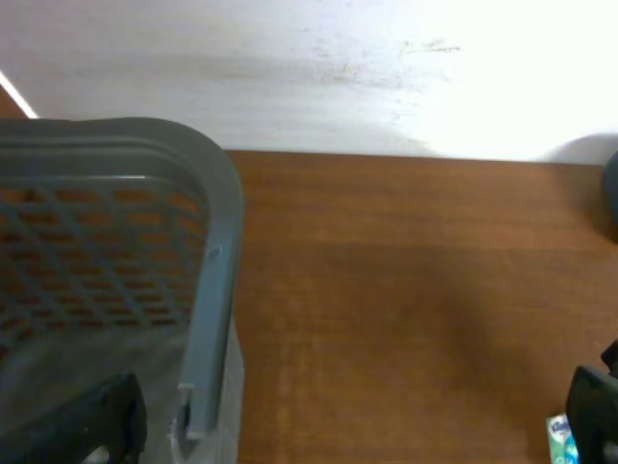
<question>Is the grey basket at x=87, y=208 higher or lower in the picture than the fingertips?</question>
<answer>higher</answer>
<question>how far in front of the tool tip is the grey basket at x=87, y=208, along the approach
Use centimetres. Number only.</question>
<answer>18.9</answer>
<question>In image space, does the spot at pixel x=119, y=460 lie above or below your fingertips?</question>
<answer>below</answer>
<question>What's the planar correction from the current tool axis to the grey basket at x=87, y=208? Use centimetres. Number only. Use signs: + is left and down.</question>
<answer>[+17.7, +3.2]</answer>
